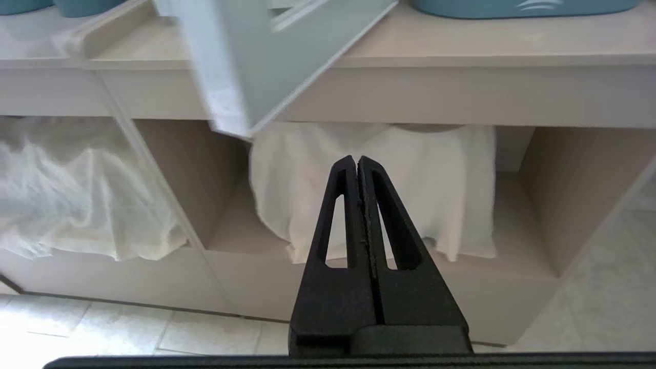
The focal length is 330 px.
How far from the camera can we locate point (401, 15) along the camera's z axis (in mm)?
501

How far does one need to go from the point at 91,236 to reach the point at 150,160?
42.3 cm

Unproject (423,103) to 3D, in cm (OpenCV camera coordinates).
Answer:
(13.1, -11.1, 45.1)

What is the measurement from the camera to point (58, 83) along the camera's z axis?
515mm

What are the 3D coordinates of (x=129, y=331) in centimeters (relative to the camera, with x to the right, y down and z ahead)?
(-65.8, 48.9, 109.1)

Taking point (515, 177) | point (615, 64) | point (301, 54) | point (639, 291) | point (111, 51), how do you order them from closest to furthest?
point (301, 54)
point (615, 64)
point (111, 51)
point (515, 177)
point (639, 291)

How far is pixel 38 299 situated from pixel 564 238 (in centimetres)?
166.1

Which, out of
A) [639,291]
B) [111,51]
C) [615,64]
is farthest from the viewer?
[639,291]

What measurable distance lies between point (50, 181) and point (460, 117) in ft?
3.241

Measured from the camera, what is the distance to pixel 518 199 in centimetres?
84.7

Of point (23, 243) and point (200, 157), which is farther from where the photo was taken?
point (23, 243)

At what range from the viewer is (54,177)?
2.760 feet

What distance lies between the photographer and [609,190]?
1.867ft

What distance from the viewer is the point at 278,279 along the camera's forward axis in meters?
0.869

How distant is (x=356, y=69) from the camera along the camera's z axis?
42.7 centimetres

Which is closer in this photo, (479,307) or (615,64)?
(615,64)

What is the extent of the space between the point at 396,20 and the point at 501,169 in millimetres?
618

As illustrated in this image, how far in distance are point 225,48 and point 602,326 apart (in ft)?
4.297

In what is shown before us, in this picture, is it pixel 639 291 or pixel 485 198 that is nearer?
pixel 485 198

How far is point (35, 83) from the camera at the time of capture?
52.0 cm

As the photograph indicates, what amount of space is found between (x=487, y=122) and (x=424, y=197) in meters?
0.252

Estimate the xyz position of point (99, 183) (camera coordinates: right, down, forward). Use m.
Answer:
(-0.562, -0.003, 0.811)

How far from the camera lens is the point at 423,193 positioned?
2.233 ft
